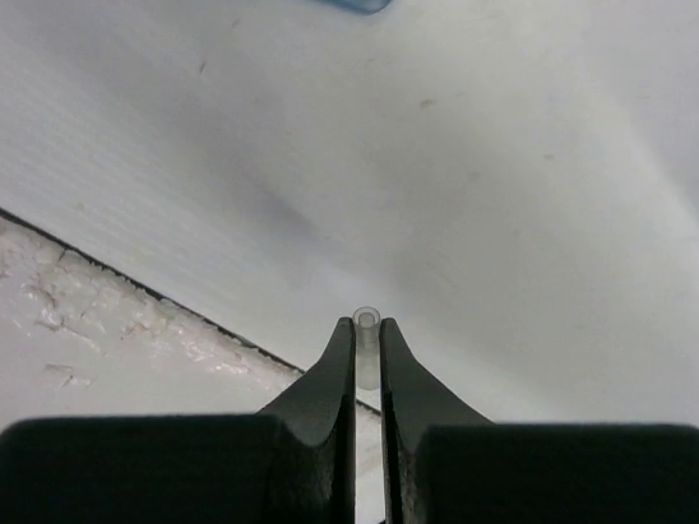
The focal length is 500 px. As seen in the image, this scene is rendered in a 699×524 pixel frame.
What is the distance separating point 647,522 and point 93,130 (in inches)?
6.28

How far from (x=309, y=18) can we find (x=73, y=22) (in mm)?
61

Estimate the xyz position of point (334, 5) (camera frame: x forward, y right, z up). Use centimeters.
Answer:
(13.7, -0.4, 7.0)

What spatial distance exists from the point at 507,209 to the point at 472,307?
48 mm

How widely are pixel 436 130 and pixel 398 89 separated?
0.063 ft

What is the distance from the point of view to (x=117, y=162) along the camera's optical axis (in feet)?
0.51

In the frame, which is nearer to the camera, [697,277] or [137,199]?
[137,199]

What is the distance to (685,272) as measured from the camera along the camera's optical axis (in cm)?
21.8

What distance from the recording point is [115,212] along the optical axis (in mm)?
163

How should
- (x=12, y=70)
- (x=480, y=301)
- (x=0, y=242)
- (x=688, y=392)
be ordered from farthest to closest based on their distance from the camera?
(x=688, y=392) → (x=480, y=301) → (x=0, y=242) → (x=12, y=70)

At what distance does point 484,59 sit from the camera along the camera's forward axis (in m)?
0.15

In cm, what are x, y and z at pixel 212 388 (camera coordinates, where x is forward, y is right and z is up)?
(20.9, -5.6, -5.2)

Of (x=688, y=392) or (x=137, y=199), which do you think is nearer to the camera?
(x=137, y=199)

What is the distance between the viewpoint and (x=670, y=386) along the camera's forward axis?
0.27 meters

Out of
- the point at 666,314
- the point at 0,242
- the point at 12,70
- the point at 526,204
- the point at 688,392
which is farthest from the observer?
the point at 688,392

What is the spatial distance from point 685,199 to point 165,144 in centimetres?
19.5

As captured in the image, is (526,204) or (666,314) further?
(666,314)

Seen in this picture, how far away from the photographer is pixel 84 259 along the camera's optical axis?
0.563ft

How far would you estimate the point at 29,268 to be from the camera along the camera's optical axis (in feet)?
0.54

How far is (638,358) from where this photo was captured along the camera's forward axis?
0.25 m

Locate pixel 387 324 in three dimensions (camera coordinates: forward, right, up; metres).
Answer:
(0.138, 0.010, -0.017)

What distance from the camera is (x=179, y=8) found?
132 mm

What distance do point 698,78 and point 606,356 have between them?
137 mm
